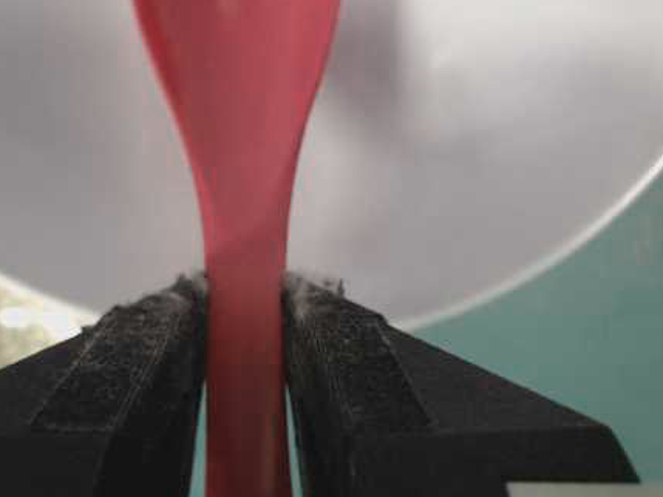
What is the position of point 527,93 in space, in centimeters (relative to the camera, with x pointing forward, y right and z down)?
(17.9, 3.4, -2.7)

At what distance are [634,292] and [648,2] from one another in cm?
12.3

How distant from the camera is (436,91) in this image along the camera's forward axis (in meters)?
0.19

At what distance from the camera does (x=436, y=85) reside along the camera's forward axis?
7.52 inches

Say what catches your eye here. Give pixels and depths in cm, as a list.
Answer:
- spoon (237, 73): 17.0 cm

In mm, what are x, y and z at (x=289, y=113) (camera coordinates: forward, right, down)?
(171, -7, -23)

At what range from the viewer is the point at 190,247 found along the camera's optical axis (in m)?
0.20

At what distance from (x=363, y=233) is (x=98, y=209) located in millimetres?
52

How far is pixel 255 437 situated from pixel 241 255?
30mm

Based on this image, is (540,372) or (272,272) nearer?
(272,272)

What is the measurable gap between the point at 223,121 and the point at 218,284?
0.03 m

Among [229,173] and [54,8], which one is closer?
[229,173]

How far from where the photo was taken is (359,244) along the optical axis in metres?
0.19

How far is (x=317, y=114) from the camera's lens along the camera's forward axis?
0.20m

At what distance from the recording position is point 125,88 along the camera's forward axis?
198 mm

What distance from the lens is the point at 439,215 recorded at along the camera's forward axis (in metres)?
0.19

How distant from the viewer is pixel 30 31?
189 mm
